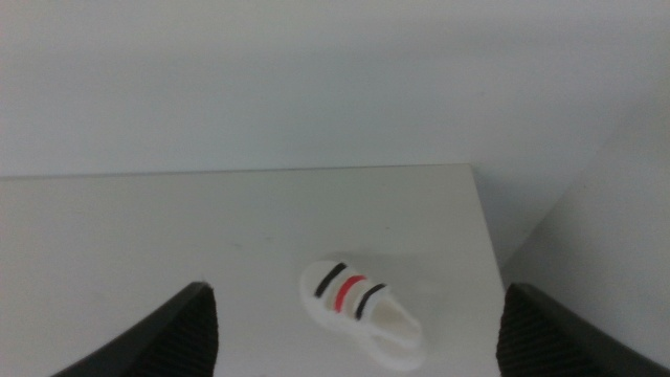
**Question:** What's the horizontal offset of the shoe located at (357, 312) from the tool tip in this view?
**Answer:** 1.3 centimetres to the right or so.

**Question:** What's the forward offset of the shoe located at (357, 312) from the fingertips along the tool axis?
**Answer:** 23.7 centimetres.

